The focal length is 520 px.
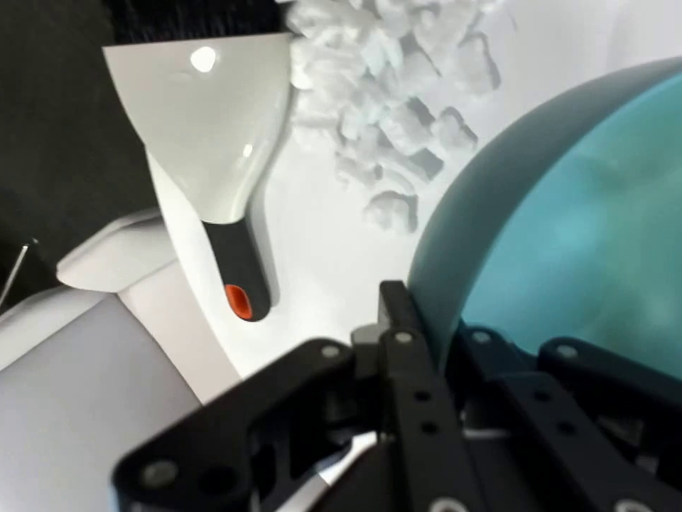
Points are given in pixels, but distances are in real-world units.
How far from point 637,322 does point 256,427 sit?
187mm

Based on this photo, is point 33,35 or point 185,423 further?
point 33,35

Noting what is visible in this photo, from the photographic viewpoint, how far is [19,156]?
1.730m

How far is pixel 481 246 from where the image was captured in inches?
5.03

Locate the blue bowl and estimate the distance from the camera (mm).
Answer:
(609, 235), 214 mm

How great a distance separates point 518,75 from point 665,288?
12.3 cm

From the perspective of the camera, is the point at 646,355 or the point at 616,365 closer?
the point at 616,365

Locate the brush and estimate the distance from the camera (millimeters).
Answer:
(205, 134), 335 millimeters

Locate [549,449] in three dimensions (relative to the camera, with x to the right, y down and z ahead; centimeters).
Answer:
(3.3, 3.1, 8.5)

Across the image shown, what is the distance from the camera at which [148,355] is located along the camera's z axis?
98.0 cm

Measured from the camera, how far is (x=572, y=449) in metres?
0.084

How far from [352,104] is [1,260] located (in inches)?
90.92

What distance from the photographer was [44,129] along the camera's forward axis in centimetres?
160.6

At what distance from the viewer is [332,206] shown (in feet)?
1.154

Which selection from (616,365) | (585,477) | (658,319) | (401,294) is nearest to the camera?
(585,477)

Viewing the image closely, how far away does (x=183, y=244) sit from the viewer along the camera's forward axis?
431 millimetres

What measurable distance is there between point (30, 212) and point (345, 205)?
6.228ft

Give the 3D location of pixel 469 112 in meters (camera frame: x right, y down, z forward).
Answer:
(0.069, -0.078, 0.286)

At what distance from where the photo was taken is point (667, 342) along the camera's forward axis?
218 mm
